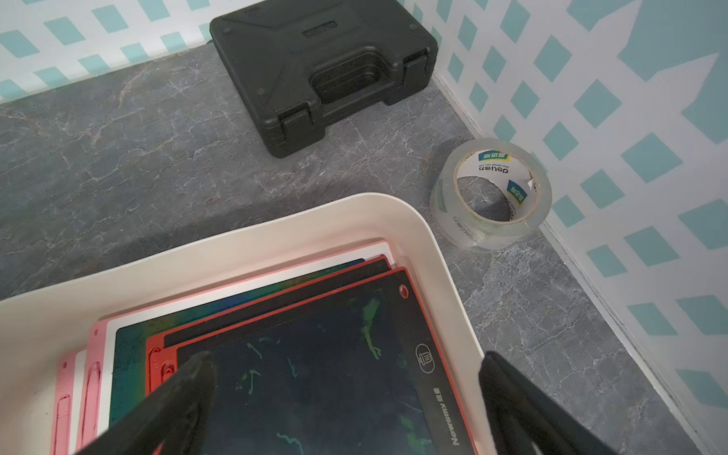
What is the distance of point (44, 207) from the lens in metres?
0.294

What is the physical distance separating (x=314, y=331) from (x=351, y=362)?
39 millimetres

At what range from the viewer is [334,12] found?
1.111 feet

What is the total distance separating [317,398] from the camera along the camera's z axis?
0.718 feet

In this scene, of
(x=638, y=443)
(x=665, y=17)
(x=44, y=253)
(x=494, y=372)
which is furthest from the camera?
(x=44, y=253)

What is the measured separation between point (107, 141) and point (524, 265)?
1.706 ft

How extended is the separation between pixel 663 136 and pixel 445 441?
0.932 feet

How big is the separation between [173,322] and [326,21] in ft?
1.156

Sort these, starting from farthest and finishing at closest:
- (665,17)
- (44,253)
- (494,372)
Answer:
1. (44,253)
2. (665,17)
3. (494,372)

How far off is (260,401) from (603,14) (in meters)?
0.410

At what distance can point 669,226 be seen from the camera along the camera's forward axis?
9.89 inches

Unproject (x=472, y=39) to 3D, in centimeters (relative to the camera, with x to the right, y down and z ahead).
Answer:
(14.3, -23.4, 36.6)

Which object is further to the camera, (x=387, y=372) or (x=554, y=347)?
(x=554, y=347)

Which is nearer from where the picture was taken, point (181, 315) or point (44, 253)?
point (181, 315)

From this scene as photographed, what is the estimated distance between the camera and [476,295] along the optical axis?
0.282 m

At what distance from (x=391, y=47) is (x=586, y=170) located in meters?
0.245

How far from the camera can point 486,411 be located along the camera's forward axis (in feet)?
0.319

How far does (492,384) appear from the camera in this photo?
94 mm

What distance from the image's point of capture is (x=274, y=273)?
258mm

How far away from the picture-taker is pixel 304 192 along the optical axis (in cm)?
31.7

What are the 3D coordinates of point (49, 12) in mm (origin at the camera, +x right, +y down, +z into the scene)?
(-420, -266, 331)

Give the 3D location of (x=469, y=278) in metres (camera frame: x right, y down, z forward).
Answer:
(0.107, 0.048, 0.288)

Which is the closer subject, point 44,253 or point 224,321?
point 224,321
